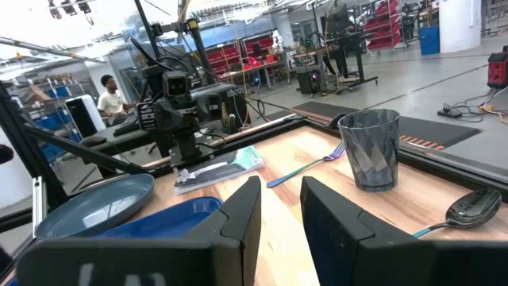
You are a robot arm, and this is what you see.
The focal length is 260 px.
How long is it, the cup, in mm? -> 132 mm
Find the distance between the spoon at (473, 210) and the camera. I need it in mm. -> 303 mm
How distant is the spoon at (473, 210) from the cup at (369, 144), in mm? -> 142 mm
